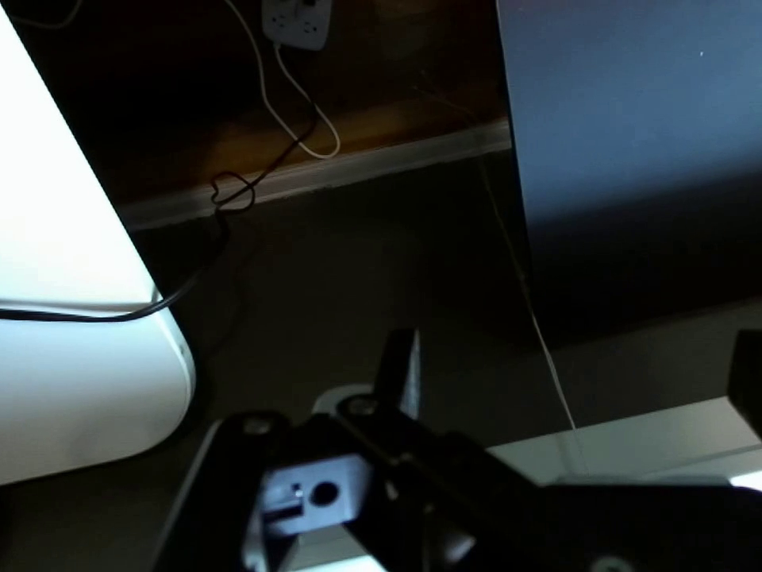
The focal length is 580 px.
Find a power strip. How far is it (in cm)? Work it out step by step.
Position in the image: (293, 32)
Opposite edges: (263, 25), (329, 25)
Span in the image = 329 - 263 = 66 px
True span ≈ 10.1 cm
Depth = focal length * true span / span in the image = 580 * 10.1 / 66 = 88.8 cm
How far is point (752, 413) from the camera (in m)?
0.148
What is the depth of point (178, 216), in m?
0.937
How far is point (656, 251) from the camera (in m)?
0.461
